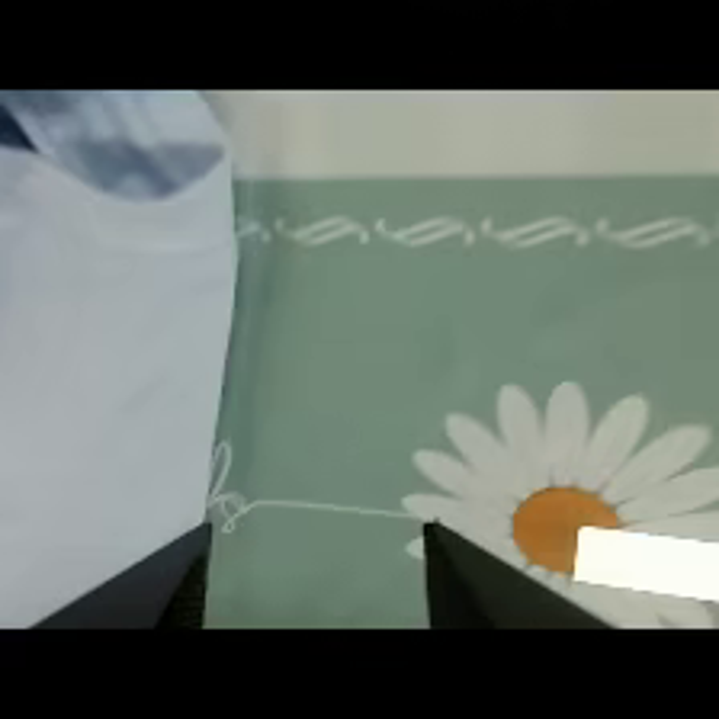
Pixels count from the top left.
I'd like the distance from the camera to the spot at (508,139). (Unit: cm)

24 cm

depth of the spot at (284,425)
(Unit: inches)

12 in

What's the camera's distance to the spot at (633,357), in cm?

26 cm

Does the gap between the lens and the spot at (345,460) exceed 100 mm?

yes

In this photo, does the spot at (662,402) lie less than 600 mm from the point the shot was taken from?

yes

